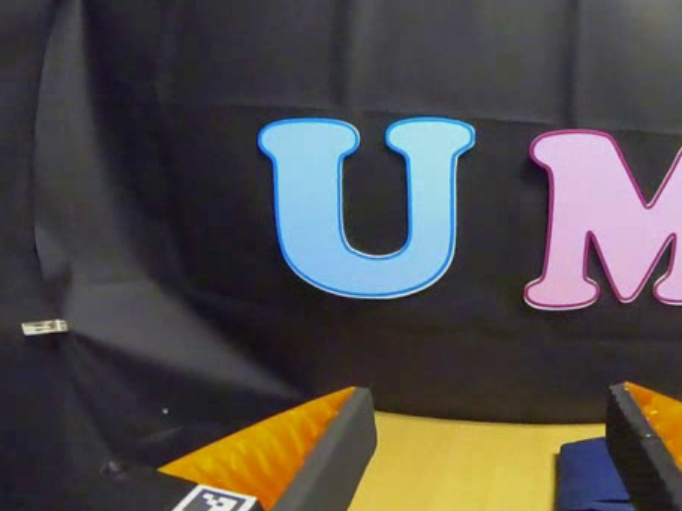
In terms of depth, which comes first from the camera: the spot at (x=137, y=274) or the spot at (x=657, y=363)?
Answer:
The spot at (x=657, y=363)
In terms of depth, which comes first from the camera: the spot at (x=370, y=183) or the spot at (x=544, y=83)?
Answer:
The spot at (x=544, y=83)
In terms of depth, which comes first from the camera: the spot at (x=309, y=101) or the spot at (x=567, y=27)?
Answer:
The spot at (x=567, y=27)
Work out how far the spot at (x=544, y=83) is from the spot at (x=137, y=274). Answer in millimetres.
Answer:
876 mm
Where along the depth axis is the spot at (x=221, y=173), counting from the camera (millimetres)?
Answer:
844 mm
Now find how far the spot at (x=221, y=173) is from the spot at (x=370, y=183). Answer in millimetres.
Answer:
286 mm
